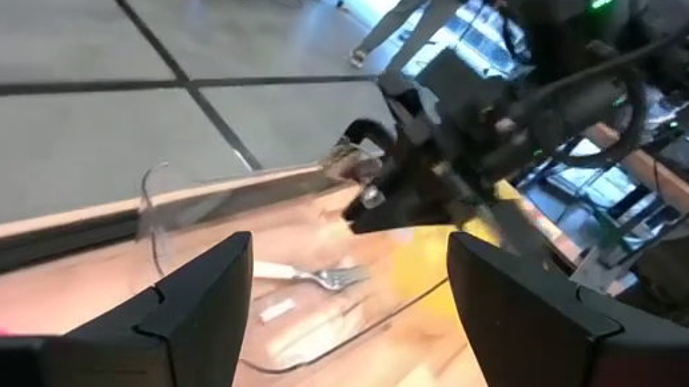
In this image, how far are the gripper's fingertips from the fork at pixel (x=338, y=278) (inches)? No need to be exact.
Distance is 14 in.
